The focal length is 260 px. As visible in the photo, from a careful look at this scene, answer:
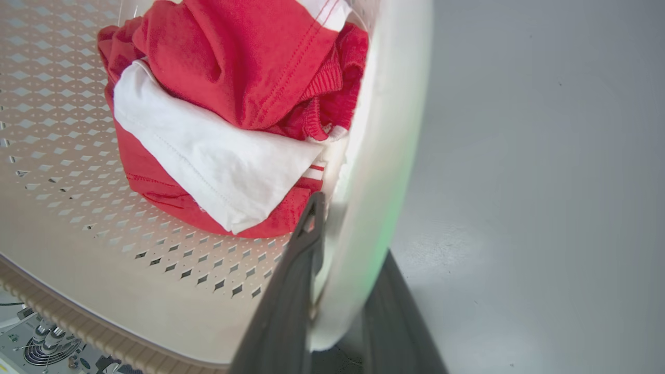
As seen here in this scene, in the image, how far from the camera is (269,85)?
0.168 metres

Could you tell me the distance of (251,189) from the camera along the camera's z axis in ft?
0.586

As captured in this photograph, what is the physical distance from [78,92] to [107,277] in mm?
171

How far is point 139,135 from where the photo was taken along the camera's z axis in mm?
170

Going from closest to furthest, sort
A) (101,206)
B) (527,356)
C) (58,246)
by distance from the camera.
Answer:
1. (58,246)
2. (101,206)
3. (527,356)

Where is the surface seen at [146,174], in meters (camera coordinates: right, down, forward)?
(-0.138, -0.007, 0.190)

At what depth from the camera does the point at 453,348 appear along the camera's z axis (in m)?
0.385

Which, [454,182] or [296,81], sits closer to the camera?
[296,81]

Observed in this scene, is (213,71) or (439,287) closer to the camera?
(213,71)

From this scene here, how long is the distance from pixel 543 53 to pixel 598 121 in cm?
10.3

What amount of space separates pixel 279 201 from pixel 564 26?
1.173 ft

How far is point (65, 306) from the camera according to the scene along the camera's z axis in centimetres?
12.4

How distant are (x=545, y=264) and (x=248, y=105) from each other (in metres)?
0.404

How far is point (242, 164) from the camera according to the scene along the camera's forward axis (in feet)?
0.574

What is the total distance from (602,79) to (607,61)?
1.9 centimetres

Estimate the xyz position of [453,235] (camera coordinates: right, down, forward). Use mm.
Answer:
(168, 71, 347)

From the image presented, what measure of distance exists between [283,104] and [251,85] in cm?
2.4

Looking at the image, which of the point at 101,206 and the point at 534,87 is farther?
the point at 534,87

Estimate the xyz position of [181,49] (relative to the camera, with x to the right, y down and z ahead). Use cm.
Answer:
(-9.2, -8.3, 15.6)

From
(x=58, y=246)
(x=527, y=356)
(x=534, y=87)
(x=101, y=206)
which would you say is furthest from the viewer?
(x=527, y=356)

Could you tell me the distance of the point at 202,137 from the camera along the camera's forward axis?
168mm

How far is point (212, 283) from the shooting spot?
163 mm

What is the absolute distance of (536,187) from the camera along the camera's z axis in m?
0.312
